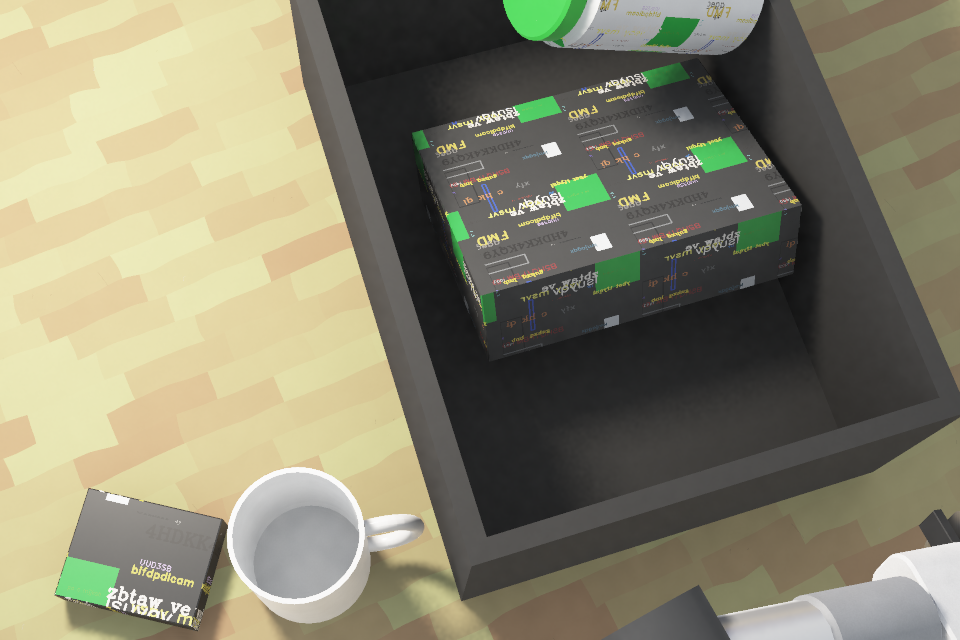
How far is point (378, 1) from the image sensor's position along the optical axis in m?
0.91

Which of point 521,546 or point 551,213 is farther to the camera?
point 551,213

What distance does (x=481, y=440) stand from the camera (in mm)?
927

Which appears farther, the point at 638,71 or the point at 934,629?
the point at 638,71

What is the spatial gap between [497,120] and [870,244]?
0.27m

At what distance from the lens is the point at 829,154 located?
831 millimetres

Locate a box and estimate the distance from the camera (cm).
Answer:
[603,206], 86.8 cm

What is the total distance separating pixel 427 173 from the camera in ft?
2.98

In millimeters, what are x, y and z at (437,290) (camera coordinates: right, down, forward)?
(-30, -21, 960)

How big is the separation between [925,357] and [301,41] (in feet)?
1.46

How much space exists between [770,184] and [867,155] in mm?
181

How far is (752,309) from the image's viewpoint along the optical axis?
966 millimetres

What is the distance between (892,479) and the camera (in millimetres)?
935

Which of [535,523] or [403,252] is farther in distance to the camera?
[403,252]

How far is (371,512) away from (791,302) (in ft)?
1.09

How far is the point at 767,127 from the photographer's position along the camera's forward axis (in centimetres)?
91.5

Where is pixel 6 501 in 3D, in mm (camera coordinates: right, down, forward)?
(-317, 122, 902)

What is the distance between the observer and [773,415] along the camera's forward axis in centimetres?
94.3
